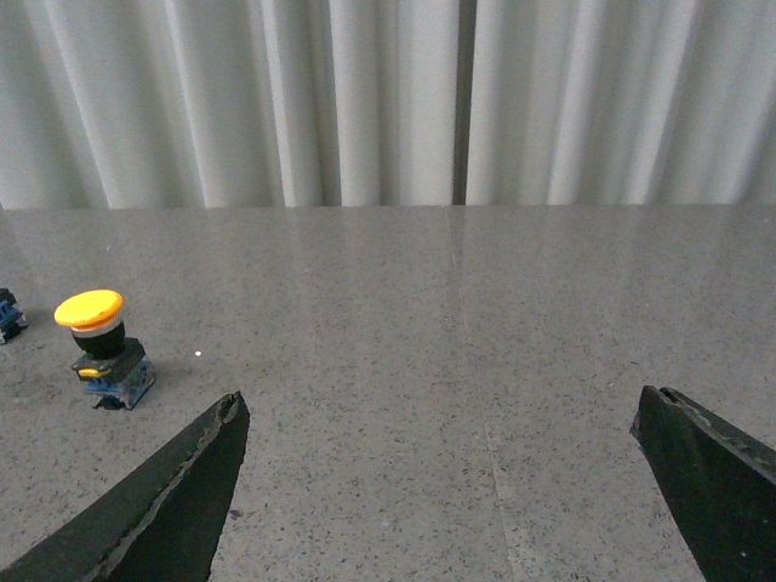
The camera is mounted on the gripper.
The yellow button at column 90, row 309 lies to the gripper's left.
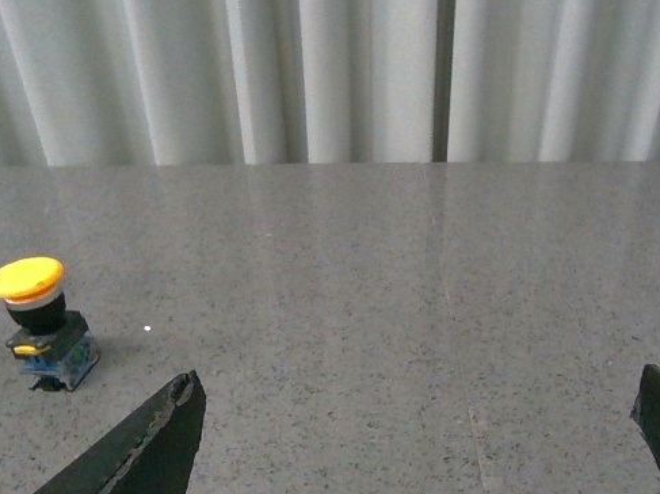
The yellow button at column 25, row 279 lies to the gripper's left.
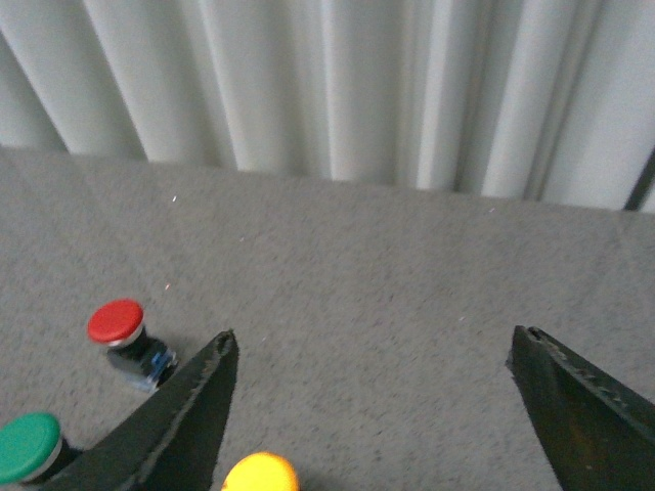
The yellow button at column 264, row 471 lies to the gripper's left.
